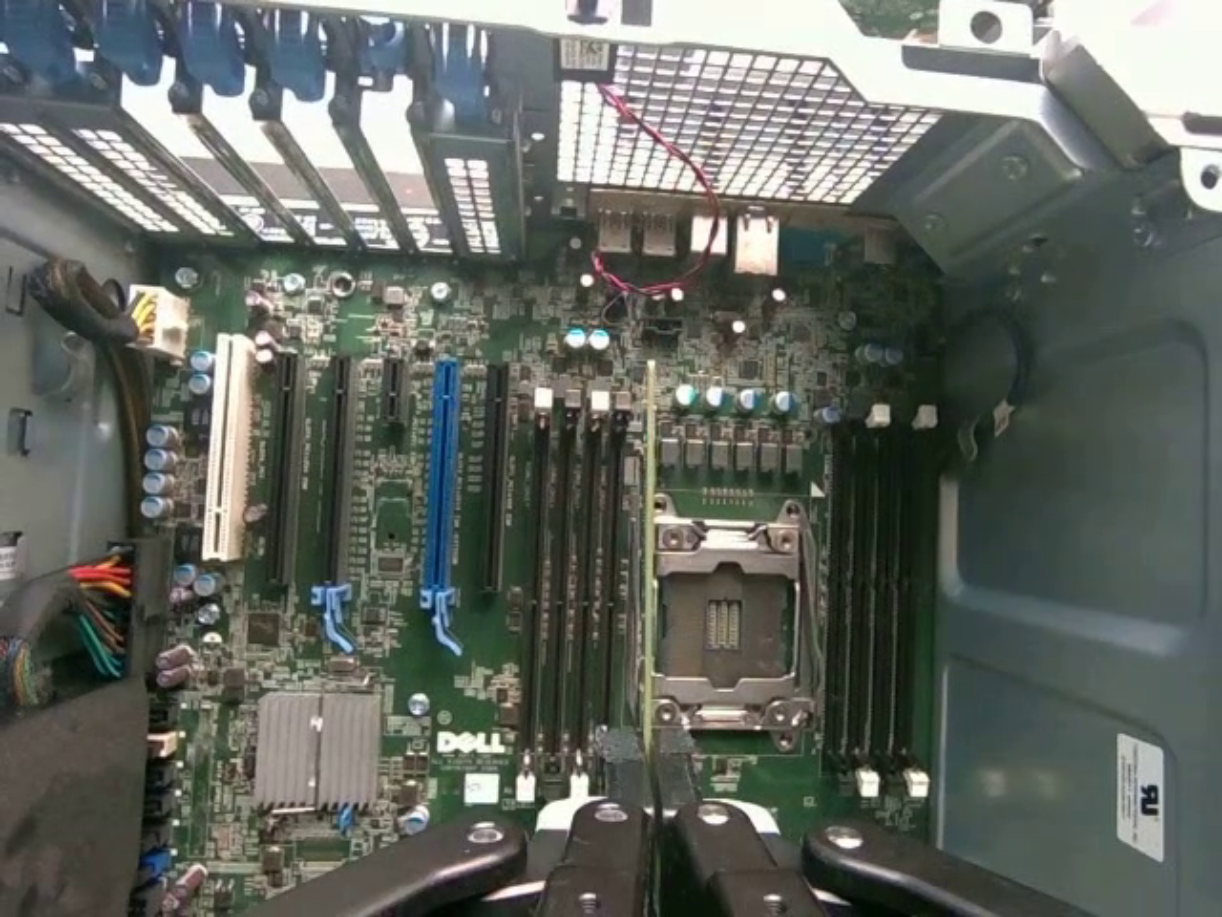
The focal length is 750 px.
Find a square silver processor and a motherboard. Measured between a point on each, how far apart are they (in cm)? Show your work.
Square silver processor: pixel (319, 740), depth ≈ 29.0 cm
Motherboard: pixel (503, 520), depth ≈ 30.5 cm
Offset in the image plane ≈ 10.9 cm
Depth offset = 30.5 − 29.0 = 1.5 cm
Straight-line distance = √(offset in the image plane² + depth offset²) = √(10.9² + 1.5²) = 11.0 cm
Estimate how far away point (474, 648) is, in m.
0.30
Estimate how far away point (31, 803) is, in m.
0.21
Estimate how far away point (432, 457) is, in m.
0.30
